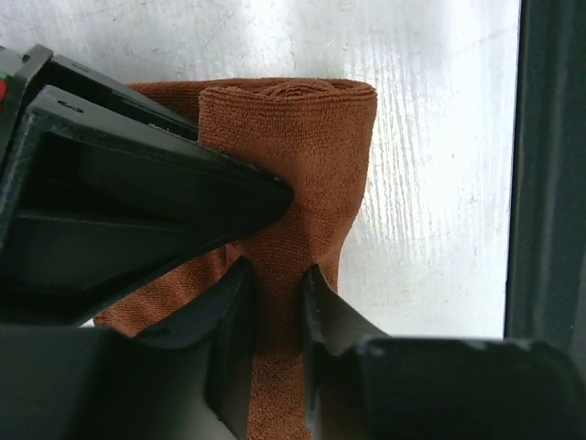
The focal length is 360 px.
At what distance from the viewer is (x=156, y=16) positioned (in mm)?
145

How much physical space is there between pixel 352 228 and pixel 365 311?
0.048 m

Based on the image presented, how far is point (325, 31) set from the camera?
0.486ft

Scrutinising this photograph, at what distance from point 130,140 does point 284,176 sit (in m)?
0.053

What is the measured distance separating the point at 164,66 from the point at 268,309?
109 millimetres

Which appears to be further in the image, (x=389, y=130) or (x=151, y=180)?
(x=389, y=130)

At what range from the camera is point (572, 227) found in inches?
7.02

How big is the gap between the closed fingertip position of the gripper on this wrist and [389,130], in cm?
7.8

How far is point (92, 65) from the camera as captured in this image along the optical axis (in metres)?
0.150

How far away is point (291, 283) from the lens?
0.132 meters

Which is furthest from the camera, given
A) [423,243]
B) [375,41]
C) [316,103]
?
[423,243]

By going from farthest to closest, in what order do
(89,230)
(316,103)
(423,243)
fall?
(423,243), (316,103), (89,230)

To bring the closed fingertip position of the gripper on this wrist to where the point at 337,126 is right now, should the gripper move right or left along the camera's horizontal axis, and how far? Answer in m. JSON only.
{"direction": "right", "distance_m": 0.021}

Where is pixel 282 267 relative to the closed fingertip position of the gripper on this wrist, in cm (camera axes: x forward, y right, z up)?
(-1.8, 0.2, 0.2)

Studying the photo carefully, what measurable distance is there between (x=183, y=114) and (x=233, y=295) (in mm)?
88

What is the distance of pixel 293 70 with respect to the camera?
6.00 inches

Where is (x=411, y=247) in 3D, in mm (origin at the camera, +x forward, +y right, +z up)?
(180, 60, -11)

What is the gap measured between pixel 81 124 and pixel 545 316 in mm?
231

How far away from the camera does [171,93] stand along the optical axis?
147mm

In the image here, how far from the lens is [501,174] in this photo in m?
0.169

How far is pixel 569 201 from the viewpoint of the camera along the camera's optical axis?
0.174 m

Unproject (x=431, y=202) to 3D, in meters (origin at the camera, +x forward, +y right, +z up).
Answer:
(0.173, 0.068, 0.011)

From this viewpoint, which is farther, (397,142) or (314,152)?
(397,142)

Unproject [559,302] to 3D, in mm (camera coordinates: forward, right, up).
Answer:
(192, 145, -43)

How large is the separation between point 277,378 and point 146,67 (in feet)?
0.453

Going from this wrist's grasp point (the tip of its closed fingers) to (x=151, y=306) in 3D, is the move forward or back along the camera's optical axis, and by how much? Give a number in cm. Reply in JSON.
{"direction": "forward", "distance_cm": 3.1}

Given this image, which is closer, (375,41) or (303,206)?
(303,206)
